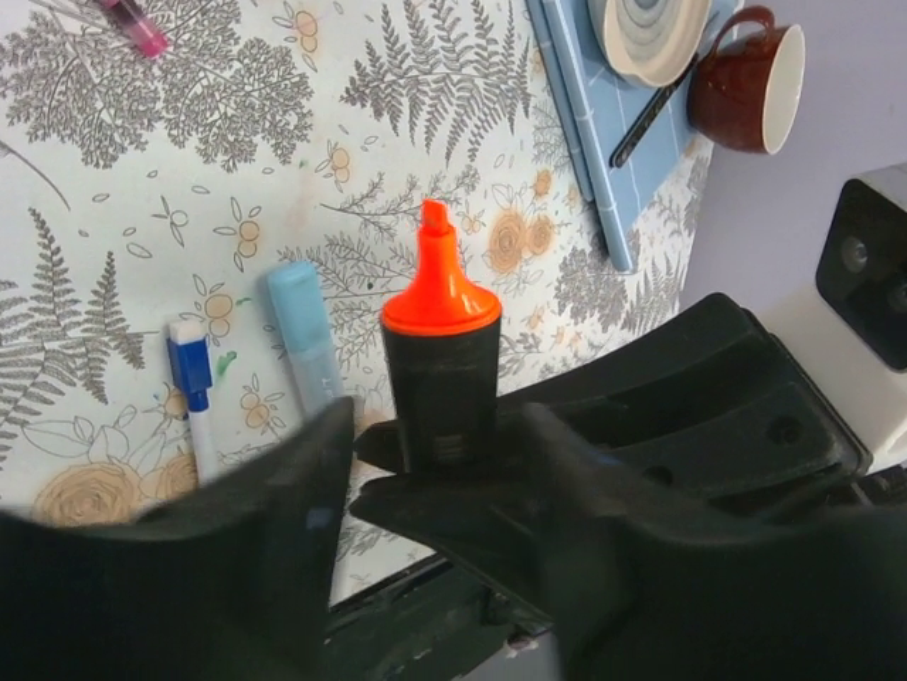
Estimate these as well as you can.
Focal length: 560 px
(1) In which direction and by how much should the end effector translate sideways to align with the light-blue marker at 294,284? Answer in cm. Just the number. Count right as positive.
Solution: -7
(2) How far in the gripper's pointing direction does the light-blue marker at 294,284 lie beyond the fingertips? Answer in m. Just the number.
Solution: 0.10
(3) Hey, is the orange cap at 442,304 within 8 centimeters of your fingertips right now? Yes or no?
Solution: yes
